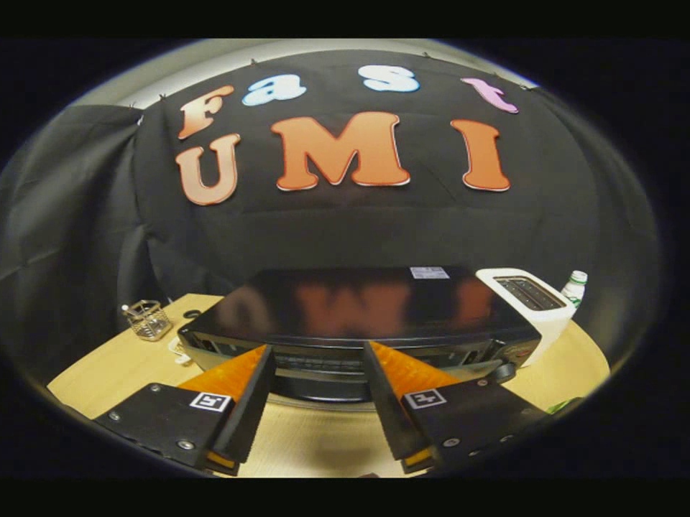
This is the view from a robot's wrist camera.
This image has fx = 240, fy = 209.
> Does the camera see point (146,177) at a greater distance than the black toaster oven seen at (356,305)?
yep
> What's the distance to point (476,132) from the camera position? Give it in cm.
55.9 cm
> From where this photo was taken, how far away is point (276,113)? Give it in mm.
617 mm
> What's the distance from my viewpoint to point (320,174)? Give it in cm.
67.5 cm
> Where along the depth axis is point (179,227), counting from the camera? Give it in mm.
822 mm
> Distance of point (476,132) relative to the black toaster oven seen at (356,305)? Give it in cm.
74.0 cm
